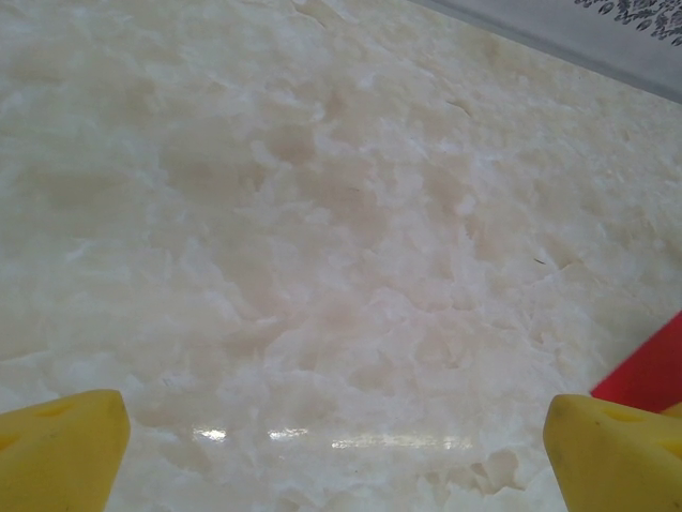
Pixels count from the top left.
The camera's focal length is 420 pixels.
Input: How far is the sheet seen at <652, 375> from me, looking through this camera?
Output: 31.0cm
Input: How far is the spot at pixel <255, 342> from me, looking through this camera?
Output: 26.0cm
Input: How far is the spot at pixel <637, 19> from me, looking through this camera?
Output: 51.5cm
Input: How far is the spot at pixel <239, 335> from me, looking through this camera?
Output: 25.8cm
